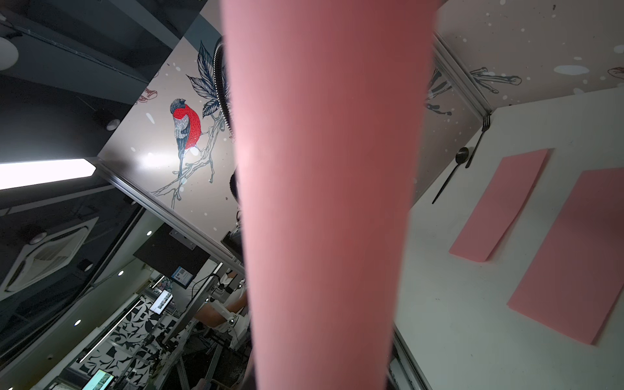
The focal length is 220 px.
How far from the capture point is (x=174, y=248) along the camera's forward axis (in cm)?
90.6

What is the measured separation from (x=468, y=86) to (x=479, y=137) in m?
0.19

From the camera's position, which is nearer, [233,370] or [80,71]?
[233,370]

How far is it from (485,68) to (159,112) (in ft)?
3.59

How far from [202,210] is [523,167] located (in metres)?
0.98

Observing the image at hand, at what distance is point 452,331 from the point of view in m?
0.44

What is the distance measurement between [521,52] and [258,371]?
0.90 meters

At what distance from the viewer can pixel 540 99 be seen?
653 millimetres

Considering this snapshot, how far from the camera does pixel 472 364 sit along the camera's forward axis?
38.2 centimetres

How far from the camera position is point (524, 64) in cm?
62.0

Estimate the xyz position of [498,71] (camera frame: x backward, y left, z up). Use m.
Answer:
(-0.691, -0.586, 0.358)

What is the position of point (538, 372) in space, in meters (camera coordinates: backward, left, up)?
(-0.317, -0.327, -0.244)

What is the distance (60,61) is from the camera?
1.86 m

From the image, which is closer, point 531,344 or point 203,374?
point 531,344

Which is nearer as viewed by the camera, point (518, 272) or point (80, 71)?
point (518, 272)

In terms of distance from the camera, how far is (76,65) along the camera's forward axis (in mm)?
2000

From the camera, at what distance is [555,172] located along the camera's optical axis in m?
0.47
